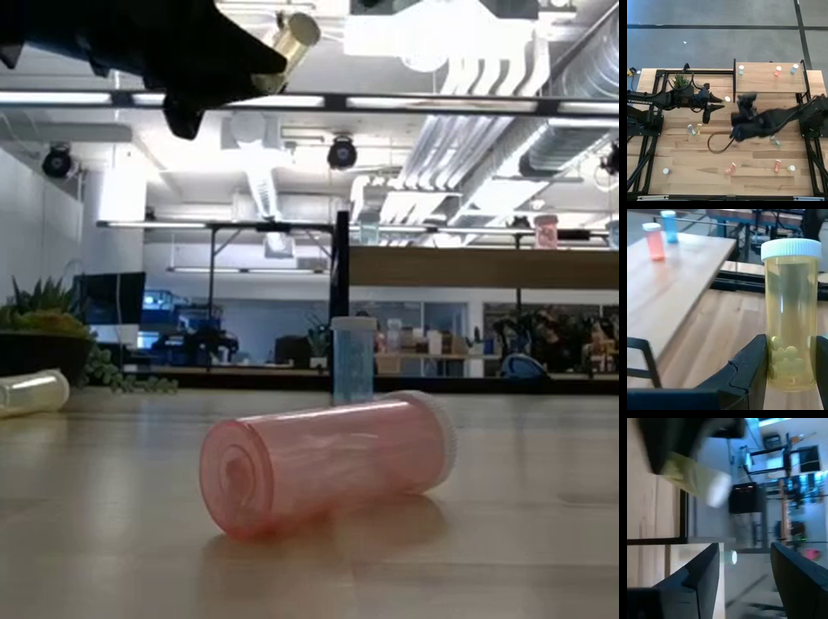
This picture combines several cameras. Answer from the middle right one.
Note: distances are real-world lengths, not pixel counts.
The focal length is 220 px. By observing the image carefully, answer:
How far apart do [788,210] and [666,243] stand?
120.9 cm

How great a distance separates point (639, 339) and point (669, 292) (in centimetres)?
13.6

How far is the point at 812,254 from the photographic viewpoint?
0.087 metres

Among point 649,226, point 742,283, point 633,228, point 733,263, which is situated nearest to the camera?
point 649,226

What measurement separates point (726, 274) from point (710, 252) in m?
0.194

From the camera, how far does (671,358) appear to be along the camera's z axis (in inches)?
16.83

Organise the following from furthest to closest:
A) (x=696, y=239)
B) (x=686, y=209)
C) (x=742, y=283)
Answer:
(x=686, y=209) > (x=742, y=283) > (x=696, y=239)

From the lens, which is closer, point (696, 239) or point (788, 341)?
point (788, 341)

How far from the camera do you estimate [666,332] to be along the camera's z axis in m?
0.268

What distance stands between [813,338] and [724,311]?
0.453 m

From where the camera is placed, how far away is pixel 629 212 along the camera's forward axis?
4179 millimetres

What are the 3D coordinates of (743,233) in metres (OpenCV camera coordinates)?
(0.183, -0.849, 2.473)

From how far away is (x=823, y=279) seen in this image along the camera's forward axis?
666 millimetres

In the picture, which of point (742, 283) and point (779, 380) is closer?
point (779, 380)

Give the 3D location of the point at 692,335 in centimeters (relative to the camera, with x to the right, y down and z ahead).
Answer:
(-6.9, 5.2, 47.8)

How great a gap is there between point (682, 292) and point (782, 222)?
4.131 ft

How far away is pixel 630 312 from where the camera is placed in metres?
0.301

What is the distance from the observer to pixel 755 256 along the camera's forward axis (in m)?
2.444

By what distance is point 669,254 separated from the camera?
1.479ft

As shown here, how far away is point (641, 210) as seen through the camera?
4321 mm

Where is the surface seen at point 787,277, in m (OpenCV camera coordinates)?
(0.025, -0.013, 0.088)

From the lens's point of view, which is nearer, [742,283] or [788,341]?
[788,341]

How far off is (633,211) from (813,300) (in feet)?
15.788
